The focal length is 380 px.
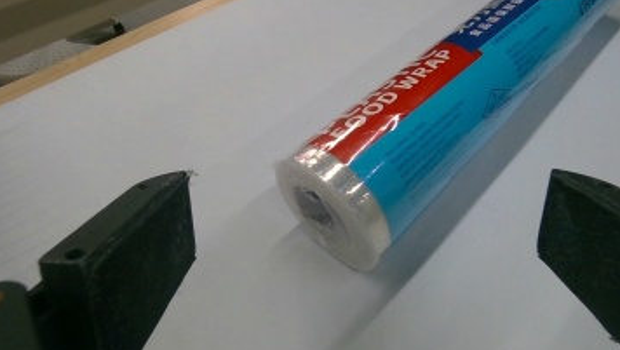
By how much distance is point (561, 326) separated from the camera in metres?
0.14

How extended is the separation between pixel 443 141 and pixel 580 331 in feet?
0.29

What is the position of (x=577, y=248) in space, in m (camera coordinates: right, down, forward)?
(0.059, 0.016, 0.082)

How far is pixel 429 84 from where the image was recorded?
16.5 centimetres

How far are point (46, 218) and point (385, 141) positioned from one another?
0.21m

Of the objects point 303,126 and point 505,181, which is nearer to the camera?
point 505,181

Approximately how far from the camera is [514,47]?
185 millimetres

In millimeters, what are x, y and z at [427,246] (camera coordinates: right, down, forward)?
(55, 33, 175)

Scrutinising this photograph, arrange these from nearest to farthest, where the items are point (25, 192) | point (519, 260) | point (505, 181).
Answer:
point (519, 260), point (505, 181), point (25, 192)

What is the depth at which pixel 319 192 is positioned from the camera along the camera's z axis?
14.4cm

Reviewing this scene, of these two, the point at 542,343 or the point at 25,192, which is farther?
the point at 25,192

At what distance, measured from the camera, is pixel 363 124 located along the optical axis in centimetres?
15.2

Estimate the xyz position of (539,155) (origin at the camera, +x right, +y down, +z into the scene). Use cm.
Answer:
(12.5, -1.0, 20.0)

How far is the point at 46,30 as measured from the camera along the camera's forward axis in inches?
46.14

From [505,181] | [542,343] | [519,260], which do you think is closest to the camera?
[542,343]

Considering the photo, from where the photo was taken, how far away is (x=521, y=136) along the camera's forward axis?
211 mm

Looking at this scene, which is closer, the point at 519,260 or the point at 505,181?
the point at 519,260

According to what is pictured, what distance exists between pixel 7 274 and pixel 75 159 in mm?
87

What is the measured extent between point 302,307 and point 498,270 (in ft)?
0.28

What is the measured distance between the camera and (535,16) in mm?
196

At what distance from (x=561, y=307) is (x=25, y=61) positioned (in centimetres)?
191.9

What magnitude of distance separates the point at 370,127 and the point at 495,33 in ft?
0.31

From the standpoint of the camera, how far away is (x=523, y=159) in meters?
0.20
